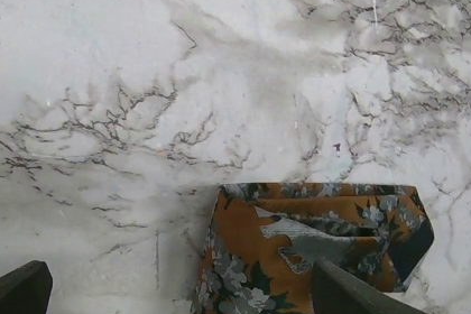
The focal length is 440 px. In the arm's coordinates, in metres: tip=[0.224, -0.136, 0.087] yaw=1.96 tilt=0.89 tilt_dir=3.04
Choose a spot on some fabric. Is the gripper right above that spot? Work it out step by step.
Fabric: pixel (269, 229)
Spot straight below the gripper: (105, 237)
Gap right in the picture ≈ 0.056 m
Gap up in the picture ≈ 0.007 m
Picture right, in the arm's axes = (cos(yaw), sin(yaw)) = (cos(1.96), sin(1.96)) = (-0.379, 0.925)
Picture up, in the arm's axes = (-sin(yaw), cos(yaw)) = (-0.925, -0.379)
Move = gap right · picture right + gap up · picture up = 0.056 · (-0.379, 0.925) + 0.007 · (-0.925, -0.379) = (-0.028, 0.049) m
New position = tip + move = (0.224, -0.136) + (-0.028, 0.049) = (0.196, -0.087) m
Distance to move = √((-0.028)² + 0.049²) = 0.056 m
Lined up (within 0.02 m)? 0.056 ≥ 0.02, so no
